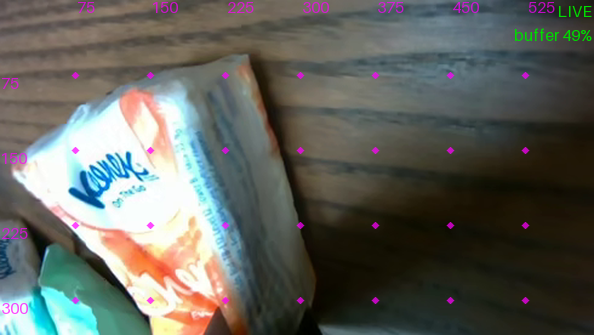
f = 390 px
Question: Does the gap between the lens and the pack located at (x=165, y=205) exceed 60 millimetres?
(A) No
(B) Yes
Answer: B

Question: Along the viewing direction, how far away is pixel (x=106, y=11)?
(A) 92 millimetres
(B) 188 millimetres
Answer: A

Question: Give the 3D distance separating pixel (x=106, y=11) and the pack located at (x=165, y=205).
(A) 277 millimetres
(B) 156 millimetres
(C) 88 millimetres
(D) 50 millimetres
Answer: D

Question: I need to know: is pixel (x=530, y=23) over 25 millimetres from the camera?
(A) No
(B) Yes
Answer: B

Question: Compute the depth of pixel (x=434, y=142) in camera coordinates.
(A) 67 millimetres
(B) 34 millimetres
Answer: A

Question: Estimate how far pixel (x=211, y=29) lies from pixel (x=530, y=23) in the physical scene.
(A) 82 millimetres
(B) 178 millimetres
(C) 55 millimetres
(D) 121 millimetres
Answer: C

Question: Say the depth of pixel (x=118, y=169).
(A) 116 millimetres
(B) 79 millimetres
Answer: B

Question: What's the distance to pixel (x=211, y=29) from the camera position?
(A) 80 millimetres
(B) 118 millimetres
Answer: A

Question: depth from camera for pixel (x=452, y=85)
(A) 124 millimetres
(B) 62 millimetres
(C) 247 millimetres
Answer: B

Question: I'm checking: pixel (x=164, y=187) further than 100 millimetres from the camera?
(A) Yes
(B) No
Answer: B

